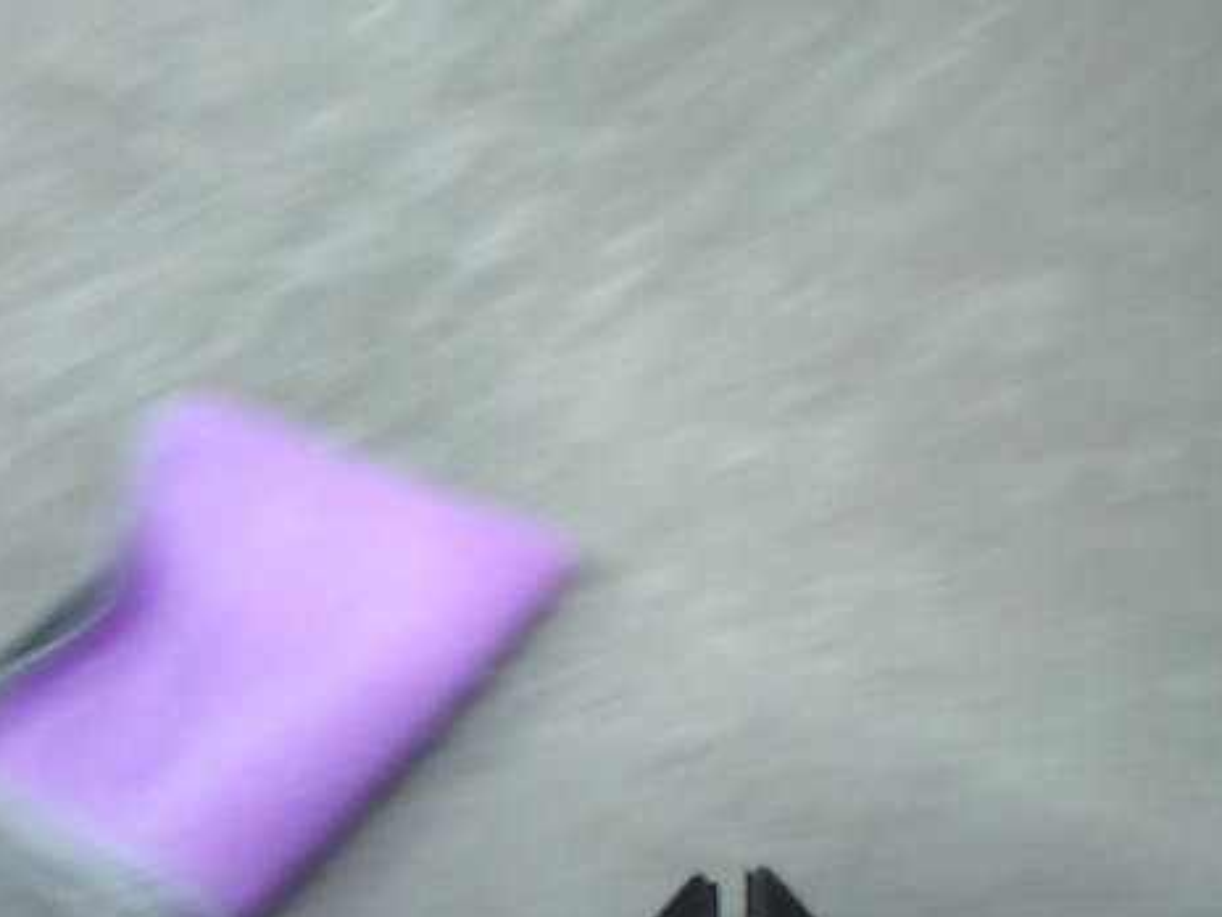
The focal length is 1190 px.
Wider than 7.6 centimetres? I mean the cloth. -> Yes.
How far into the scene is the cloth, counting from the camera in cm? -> 30.6 centimetres.
